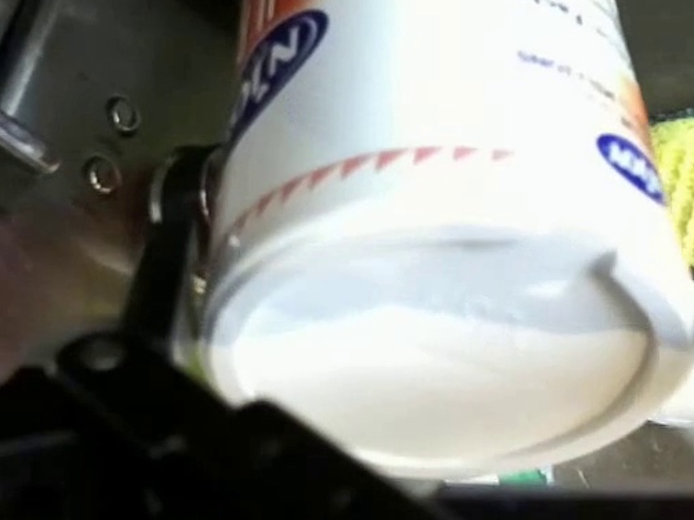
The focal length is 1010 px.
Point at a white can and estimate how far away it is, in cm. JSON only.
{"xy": [453, 308], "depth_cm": 14.9}
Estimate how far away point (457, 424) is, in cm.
16.7
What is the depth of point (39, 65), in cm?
23.2
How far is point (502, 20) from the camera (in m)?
0.165
